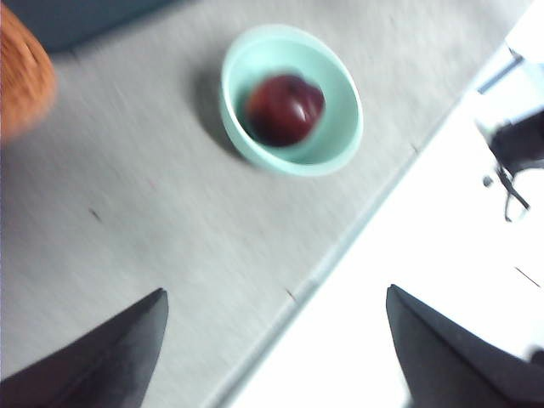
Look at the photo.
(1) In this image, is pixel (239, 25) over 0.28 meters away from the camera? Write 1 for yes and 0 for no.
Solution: 1
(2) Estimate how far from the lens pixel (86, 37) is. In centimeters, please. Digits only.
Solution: 28.7
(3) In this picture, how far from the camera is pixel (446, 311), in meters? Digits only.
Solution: 0.385
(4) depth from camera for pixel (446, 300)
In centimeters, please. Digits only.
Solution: 38.8
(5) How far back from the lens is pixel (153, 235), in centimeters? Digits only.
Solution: 27.9
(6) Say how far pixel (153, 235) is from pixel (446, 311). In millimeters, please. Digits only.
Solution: 290
